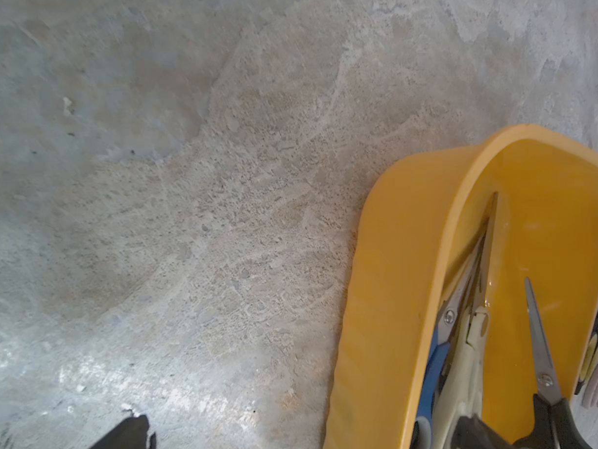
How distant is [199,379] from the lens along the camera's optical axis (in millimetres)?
145

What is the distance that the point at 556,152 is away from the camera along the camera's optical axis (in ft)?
0.520

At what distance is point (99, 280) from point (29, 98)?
5.9cm

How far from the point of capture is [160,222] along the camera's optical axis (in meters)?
0.129

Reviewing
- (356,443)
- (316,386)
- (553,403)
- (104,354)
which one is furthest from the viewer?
(553,403)

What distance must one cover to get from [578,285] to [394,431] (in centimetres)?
16.9

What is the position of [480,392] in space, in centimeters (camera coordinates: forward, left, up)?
(22.3, -12.8, -11.1)

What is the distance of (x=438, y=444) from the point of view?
19.0 cm

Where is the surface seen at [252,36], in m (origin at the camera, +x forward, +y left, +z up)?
(0.135, 0.018, 0.070)

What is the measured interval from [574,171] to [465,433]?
0.159 meters

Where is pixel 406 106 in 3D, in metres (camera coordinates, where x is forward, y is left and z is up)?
(0.178, -0.058, 0.059)

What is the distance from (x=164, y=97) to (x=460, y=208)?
0.374 feet

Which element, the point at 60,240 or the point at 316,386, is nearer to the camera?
the point at 60,240

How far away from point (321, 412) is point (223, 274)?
0.328ft

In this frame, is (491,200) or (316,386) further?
(491,200)

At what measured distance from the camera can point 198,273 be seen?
0.454 ft

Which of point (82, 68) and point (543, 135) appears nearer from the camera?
point (82, 68)

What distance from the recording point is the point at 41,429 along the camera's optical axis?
0.119 m

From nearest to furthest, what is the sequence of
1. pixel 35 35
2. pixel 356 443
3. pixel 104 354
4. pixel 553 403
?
1. pixel 35 35
2. pixel 104 354
3. pixel 356 443
4. pixel 553 403

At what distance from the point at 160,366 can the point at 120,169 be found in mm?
76

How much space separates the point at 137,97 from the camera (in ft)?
0.392

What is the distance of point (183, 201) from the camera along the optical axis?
13.2 cm

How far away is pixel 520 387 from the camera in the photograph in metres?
0.221
